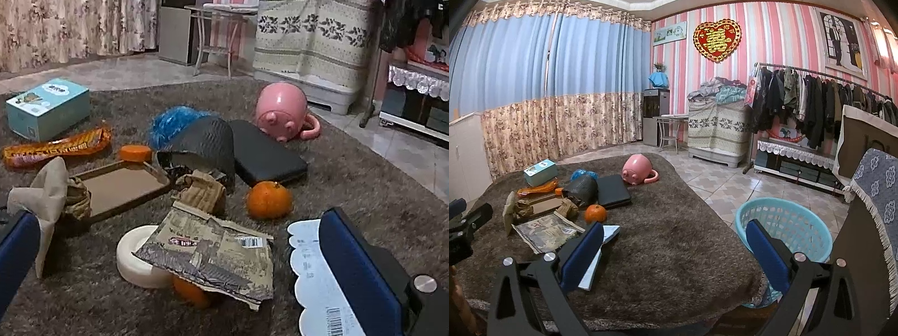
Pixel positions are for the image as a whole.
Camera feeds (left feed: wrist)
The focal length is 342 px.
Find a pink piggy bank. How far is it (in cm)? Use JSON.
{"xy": [282, 112], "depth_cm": 46.9}
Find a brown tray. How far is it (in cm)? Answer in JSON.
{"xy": [123, 189], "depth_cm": 36.3}
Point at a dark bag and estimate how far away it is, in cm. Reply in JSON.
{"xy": [202, 148], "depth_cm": 36.4}
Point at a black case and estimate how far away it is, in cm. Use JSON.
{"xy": [265, 153], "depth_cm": 42.1}
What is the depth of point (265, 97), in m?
0.50
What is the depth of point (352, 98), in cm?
207.1
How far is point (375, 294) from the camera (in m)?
0.07
